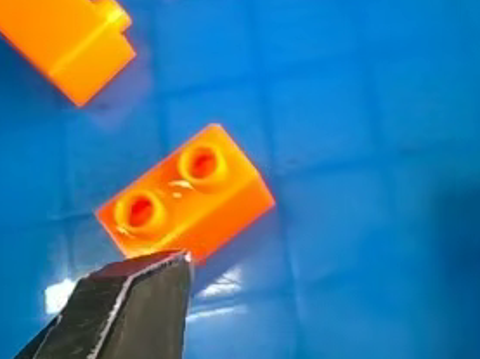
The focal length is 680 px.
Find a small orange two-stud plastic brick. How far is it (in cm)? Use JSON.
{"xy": [203, 193], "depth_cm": 13.4}
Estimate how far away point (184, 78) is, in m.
0.162
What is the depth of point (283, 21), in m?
0.164
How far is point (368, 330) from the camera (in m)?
0.142
